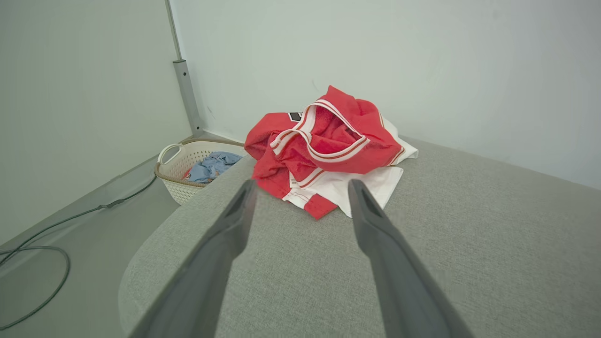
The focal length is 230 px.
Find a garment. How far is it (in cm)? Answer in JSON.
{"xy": [328, 150], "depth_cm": 28.0}
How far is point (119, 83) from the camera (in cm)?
67.1
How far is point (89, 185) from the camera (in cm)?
66.8
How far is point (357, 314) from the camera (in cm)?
20.4
